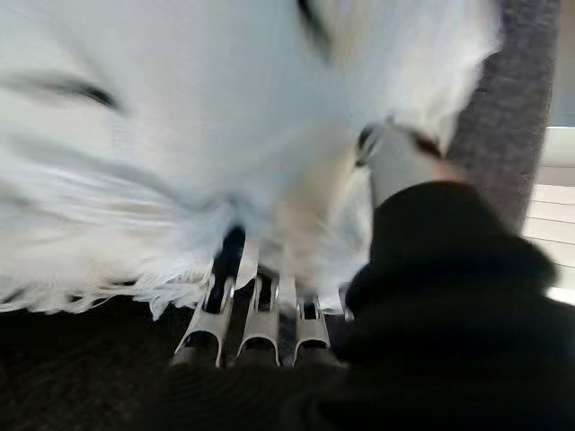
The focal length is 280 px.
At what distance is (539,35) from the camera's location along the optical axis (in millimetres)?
297

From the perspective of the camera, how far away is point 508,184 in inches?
13.03

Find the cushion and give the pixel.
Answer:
[179, 109]
